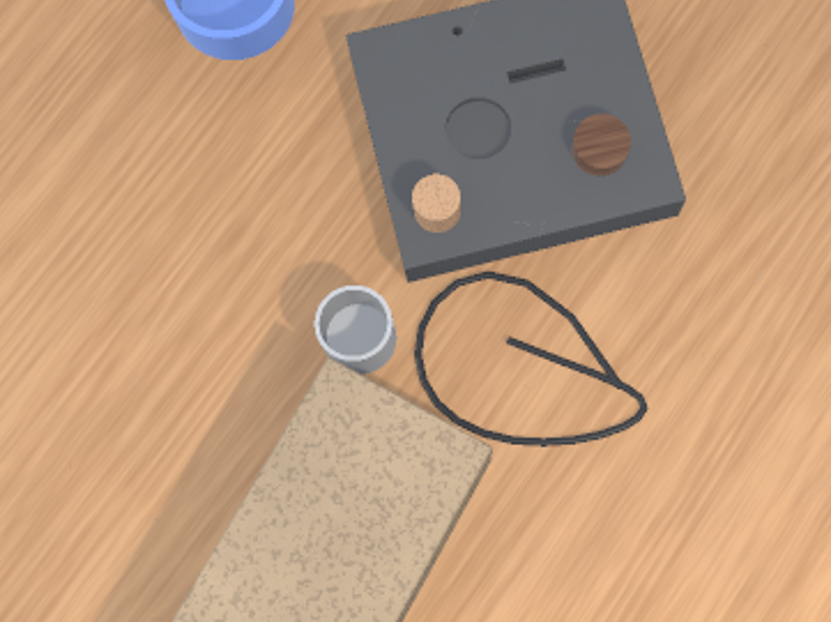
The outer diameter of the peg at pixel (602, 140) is 26 mm.
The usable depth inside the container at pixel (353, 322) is 27 mm.
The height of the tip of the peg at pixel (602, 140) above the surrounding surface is 11 mm.
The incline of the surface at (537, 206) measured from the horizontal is 0 degrees.
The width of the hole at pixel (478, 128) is 31 mm.
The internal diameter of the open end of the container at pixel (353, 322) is 30 mm.
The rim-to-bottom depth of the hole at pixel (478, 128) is 5 mm.
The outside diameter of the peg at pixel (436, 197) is 21 mm.
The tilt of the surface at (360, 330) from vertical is 90 degrees.
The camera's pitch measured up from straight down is 14 degrees.
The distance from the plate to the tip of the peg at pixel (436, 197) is 19 mm.
